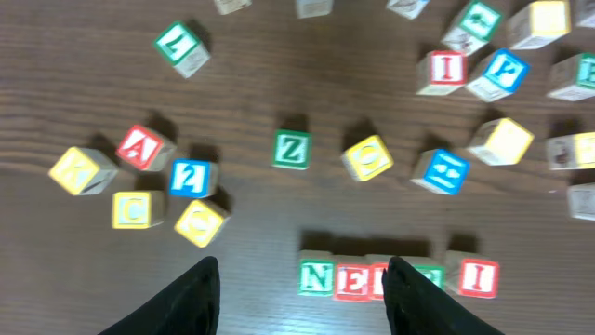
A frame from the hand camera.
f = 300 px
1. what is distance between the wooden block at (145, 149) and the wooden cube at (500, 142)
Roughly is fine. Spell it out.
Twelve inches
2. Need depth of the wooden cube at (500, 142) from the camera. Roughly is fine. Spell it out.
Ten inches
